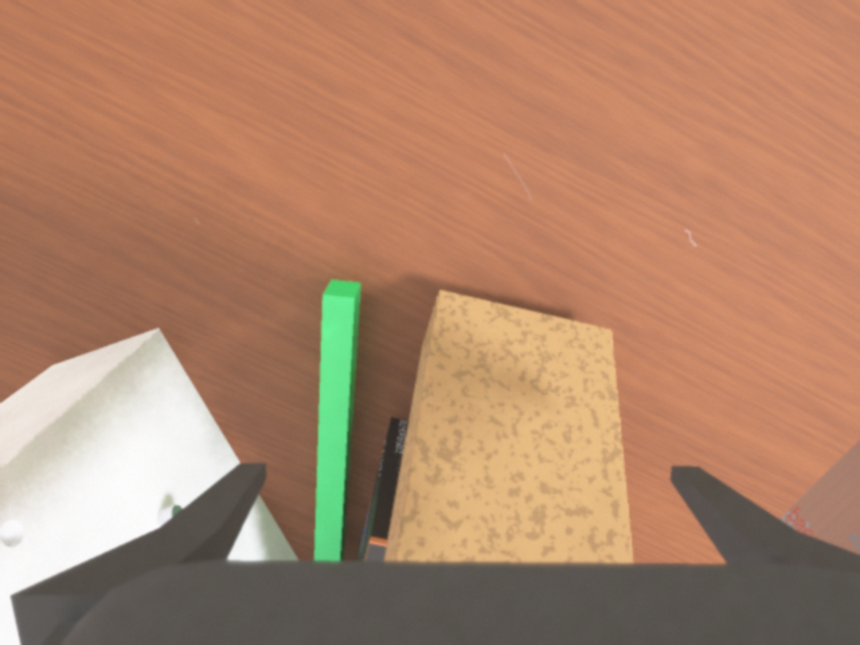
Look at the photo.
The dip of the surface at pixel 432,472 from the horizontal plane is 63 deg.
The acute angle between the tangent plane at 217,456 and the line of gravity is 0 deg.
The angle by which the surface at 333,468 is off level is 0 deg.
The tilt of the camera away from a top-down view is 24 deg.
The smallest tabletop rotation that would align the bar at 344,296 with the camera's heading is 2 deg.
